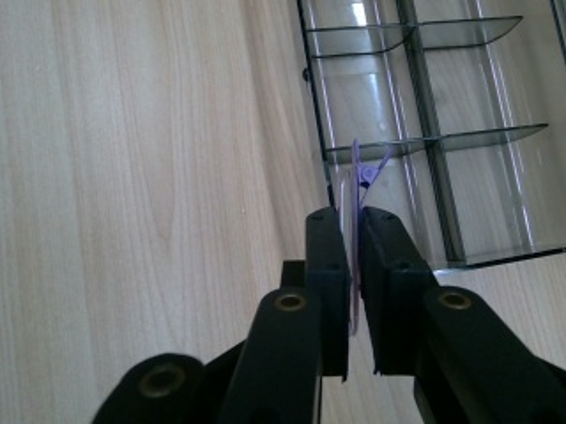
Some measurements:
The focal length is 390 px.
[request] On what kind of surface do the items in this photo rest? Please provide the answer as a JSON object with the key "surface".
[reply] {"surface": "light wood-grain surface"}
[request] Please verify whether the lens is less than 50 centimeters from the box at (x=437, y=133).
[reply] yes
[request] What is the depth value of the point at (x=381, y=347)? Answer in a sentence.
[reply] Relative to the camera, the point at (x=381, y=347) sits at a depth of 7.7 centimeters.
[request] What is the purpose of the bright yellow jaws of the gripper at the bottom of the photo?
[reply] The gripper's jaws are black rather than bright yellow, and they are holding a thin object.
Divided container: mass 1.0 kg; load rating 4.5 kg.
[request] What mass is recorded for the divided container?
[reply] 1.0 kg
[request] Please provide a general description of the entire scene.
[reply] A black two-jawed gripper extends from the bottom of the view and holds a thin purple item between its jaws. Beyond it, at the upper right, is a transparent tray divided into compartments. Both are seen above a pale surface with a wood-grain pattern.
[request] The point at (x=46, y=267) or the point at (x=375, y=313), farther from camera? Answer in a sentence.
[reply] As for the point at (x=46, y=267) and the point at (x=375, y=313), the farther away is the point at (x=46, y=267).
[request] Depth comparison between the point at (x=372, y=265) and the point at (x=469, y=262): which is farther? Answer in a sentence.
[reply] Of the two, the point at (x=372, y=265) and the point at (x=469, y=262), the farther is the point at (x=469, y=262).
